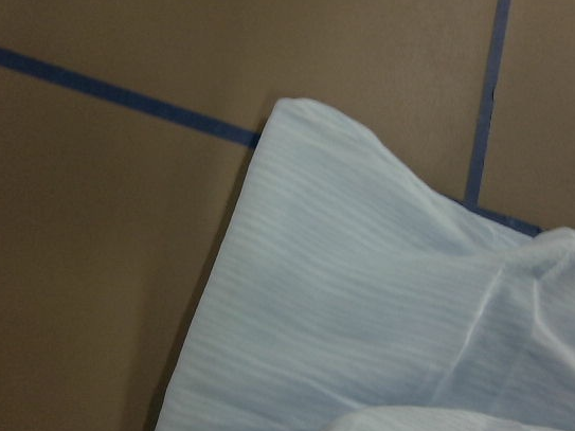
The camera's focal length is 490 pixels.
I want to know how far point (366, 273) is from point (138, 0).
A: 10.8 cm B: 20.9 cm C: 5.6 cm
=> B
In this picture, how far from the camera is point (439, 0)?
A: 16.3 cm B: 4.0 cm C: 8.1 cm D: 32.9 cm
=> D
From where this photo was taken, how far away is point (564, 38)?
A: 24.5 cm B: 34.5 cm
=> B
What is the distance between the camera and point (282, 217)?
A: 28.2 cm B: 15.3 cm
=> A
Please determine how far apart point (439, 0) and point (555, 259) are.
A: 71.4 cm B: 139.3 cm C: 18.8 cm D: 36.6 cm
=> C
